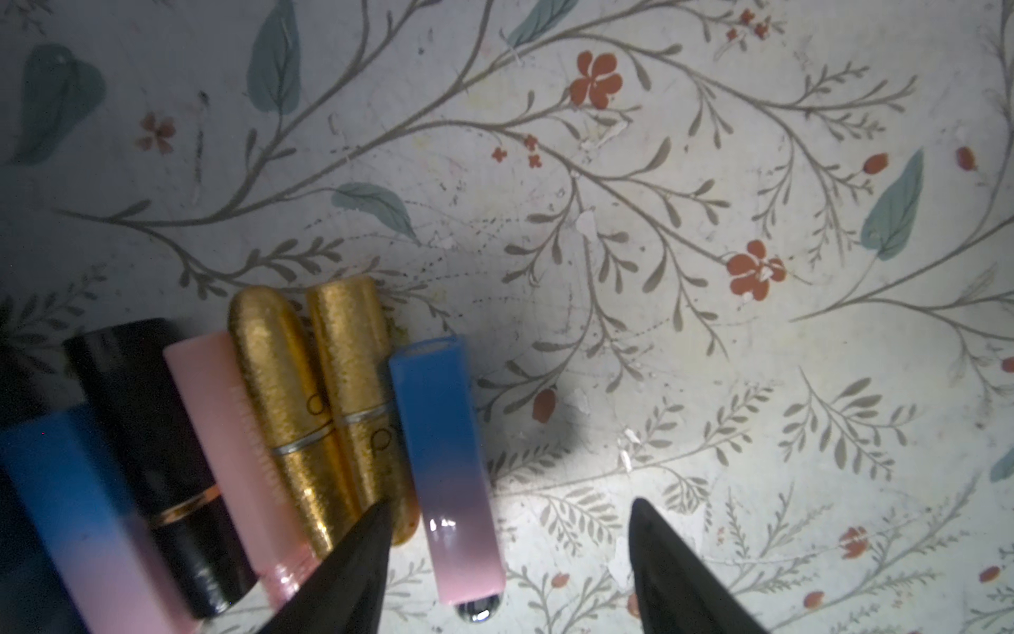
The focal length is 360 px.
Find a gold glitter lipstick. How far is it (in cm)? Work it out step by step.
Location: (346, 313)
Opposite edges: (339, 280), (397, 544)
Span in pixels = √((397 − 339)² + (544 − 280)²) = 270 px
Real span ≈ 7.0 cm
Depth = focal length × real span ÷ span in pixels = 360 × 7.0 ÷ 270 = 9.3 cm
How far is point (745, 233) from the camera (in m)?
0.113
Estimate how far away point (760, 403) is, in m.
0.121
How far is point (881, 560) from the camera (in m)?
0.133
